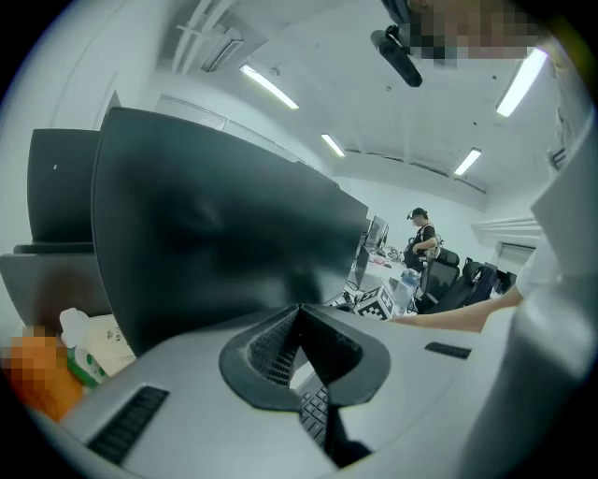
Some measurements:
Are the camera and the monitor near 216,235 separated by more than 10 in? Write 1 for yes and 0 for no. 0
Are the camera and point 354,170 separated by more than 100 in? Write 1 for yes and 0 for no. 1
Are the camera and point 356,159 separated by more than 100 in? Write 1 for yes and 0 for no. 1
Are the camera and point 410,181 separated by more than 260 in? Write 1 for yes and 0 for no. 0
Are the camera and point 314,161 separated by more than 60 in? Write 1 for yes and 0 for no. 1
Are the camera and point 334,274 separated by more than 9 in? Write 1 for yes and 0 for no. 1
